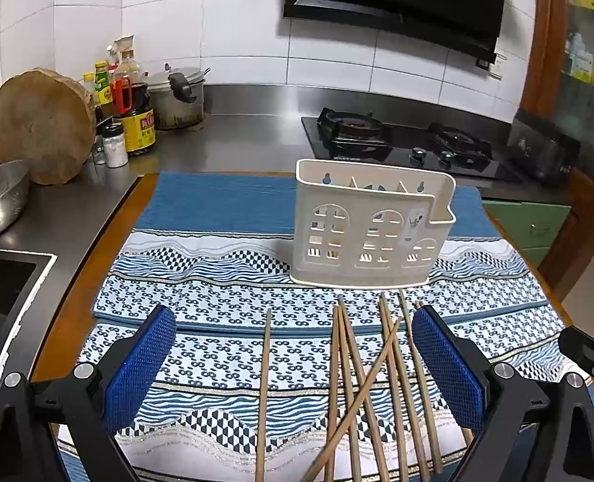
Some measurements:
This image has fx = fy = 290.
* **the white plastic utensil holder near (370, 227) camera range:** 12 in
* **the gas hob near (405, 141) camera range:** 37 in
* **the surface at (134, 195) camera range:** 21 in
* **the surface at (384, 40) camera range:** 35 in
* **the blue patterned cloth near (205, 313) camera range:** 12 in
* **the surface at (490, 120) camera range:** 43 in
